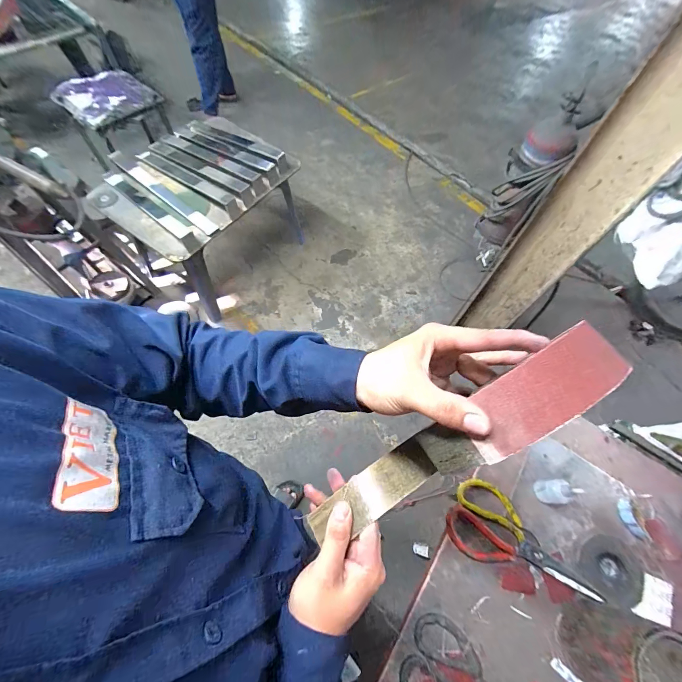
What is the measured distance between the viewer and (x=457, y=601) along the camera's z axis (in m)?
0.446

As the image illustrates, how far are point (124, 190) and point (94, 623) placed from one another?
156.3 centimetres

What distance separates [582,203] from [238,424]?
151.2 cm

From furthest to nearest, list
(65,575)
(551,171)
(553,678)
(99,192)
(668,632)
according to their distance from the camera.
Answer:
(99,192), (551,171), (553,678), (668,632), (65,575)

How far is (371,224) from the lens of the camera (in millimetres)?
2120

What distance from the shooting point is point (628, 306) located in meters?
1.998

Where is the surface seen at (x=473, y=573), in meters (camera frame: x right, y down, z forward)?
(0.194, 0.341, 0.465)

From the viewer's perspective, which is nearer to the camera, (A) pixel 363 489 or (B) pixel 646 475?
(A) pixel 363 489

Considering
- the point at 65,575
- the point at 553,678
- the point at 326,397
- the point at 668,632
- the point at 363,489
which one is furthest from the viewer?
the point at 553,678

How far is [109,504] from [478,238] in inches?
90.27

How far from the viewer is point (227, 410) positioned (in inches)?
13.92

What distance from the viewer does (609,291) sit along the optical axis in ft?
6.714

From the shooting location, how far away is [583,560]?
47.7 cm

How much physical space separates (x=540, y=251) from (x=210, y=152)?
141.5cm

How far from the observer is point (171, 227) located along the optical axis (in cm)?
125.7

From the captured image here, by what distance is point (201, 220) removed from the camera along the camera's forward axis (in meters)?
1.284

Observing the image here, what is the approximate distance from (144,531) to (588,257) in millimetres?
2634

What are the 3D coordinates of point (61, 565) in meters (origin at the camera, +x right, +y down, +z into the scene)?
(-0.147, 0.118, 0.166)

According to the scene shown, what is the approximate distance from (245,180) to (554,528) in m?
1.449

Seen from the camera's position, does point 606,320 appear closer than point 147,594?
No

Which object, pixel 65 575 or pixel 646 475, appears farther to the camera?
pixel 646 475

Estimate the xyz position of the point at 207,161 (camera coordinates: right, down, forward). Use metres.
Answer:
(-0.579, -0.778, 1.373)

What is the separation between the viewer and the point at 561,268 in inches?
43.11
